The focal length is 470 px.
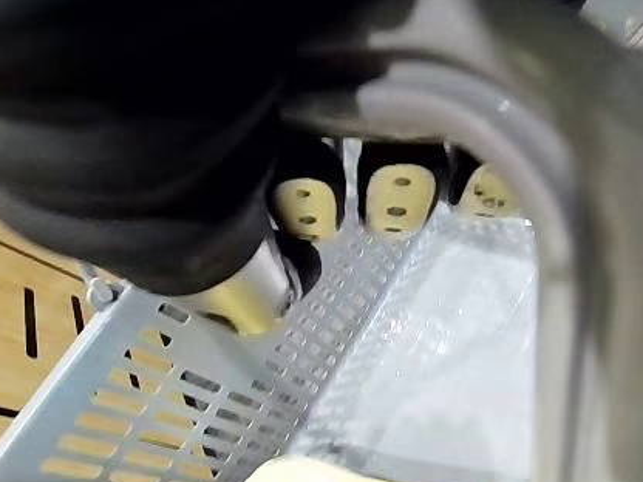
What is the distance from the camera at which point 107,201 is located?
5.9 cm

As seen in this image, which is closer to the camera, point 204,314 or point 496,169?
point 496,169

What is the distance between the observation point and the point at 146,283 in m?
0.08

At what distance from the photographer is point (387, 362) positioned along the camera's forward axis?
1.113 feet

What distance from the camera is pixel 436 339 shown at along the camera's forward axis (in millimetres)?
332

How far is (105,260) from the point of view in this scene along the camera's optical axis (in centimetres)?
6.9

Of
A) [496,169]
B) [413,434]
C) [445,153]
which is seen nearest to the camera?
[496,169]

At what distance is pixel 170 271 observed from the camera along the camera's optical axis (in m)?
0.07

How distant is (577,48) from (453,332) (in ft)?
0.97

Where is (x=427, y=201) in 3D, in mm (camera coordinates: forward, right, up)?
(95, 22, 8)

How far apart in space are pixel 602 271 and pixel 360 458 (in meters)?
0.28

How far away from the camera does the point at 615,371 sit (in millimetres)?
64

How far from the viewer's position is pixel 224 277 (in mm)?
84

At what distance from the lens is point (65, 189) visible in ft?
0.19

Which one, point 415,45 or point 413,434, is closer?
point 415,45

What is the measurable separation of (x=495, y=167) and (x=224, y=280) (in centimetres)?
4.9

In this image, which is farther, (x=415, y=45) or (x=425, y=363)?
(x=425, y=363)

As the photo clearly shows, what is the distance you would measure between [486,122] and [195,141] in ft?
0.12

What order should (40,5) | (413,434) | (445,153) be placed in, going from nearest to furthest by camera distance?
(40,5), (445,153), (413,434)

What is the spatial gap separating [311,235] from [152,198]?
4.5 centimetres

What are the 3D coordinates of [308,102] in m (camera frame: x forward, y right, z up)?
(0.066, -0.002, 0.019)

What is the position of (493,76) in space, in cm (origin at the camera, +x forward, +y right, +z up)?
(5.5, 2.0, 1.9)
